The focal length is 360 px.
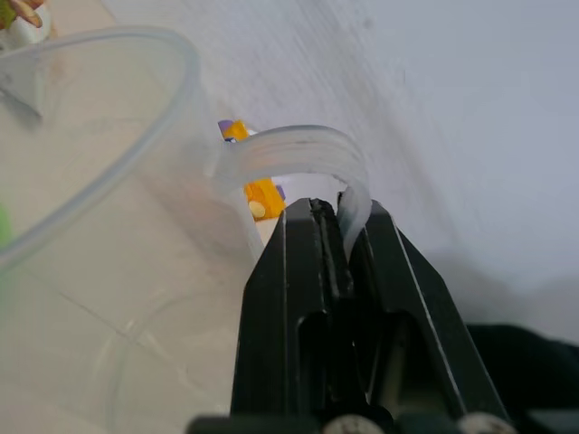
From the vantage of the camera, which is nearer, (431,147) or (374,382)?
(374,382)

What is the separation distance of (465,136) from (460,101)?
0.187 ft

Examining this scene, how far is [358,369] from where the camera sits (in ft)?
0.218

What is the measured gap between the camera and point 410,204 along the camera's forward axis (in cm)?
63.9

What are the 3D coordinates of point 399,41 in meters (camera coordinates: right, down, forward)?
(0.152, -0.239, 0.485)

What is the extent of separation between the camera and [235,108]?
585 mm

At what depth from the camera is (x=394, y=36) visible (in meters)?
0.483

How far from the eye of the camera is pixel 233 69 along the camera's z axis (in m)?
0.553

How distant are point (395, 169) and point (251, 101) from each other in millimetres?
269

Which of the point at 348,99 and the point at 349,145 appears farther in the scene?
the point at 348,99

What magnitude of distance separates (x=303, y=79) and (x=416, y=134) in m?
0.199

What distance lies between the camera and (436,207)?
2.056 ft

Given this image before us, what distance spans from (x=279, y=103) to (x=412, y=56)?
0.210 m

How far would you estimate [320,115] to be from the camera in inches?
22.49

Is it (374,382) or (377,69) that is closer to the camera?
(374,382)

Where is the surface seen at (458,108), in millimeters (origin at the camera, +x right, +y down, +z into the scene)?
(246, -154, 512)

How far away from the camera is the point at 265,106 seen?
57.6 centimetres

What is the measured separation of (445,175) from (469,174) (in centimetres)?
3.7

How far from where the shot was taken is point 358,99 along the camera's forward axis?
21.61 inches

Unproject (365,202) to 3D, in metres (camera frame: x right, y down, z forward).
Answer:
(0.015, -0.002, 0.071)
